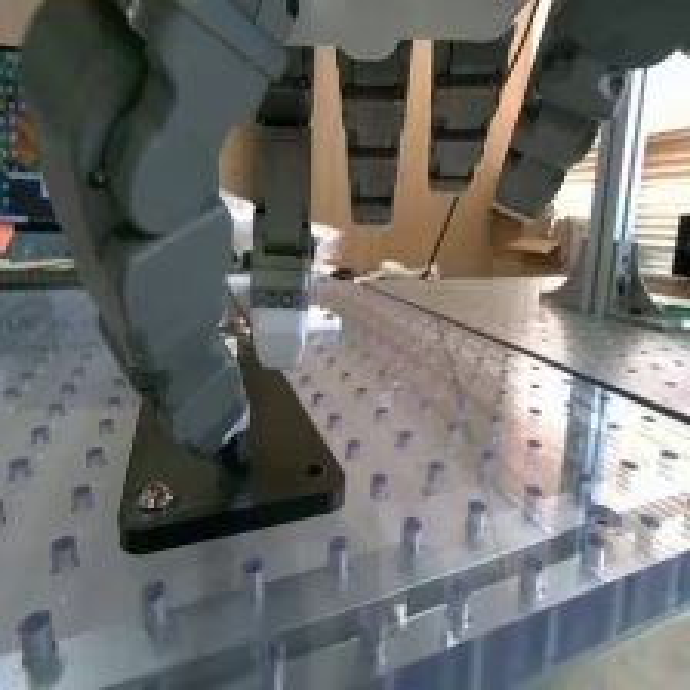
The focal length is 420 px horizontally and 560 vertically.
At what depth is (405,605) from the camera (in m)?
0.10

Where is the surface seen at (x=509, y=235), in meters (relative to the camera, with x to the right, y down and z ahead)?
(1.191, -0.604, 3.123)

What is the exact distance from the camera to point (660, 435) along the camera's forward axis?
7.46 inches

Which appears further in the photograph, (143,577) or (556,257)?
(556,257)

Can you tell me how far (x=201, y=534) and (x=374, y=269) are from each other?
111.06 inches

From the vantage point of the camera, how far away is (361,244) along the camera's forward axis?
111.55 inches

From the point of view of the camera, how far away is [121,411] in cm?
19.8

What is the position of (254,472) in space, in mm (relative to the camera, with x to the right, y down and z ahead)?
(-32, 32, 140)

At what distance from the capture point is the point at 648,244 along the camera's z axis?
2432 mm

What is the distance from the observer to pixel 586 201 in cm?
259.2

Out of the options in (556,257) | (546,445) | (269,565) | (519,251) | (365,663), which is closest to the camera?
(365,663)

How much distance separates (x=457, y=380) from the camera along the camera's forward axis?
0.810 ft

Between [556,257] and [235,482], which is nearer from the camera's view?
[235,482]

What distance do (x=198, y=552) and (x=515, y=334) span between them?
303 mm

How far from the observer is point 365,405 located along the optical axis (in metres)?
0.21

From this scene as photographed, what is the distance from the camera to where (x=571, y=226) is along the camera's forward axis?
2.62m

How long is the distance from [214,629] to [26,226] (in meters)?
1.17

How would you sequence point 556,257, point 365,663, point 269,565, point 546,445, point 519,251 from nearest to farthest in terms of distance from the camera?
1. point 365,663
2. point 269,565
3. point 546,445
4. point 556,257
5. point 519,251

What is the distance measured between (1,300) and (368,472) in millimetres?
439

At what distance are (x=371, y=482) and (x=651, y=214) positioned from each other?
2.93 m

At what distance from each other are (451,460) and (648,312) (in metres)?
0.36

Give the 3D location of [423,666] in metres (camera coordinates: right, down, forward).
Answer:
(0.016, 0.053, 0.092)

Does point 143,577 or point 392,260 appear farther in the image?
point 392,260
